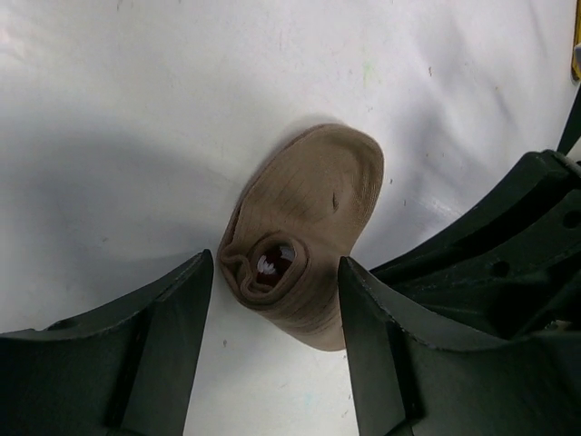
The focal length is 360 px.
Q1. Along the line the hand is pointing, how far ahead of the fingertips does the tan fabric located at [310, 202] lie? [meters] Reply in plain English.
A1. To be level with the tan fabric located at [310, 202], the gripper must still advance 0.041 m.

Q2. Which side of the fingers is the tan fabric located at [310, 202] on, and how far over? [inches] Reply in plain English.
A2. For the fingers to line up with the tan fabric located at [310, 202], the hand should shift 0.6 in to the right.

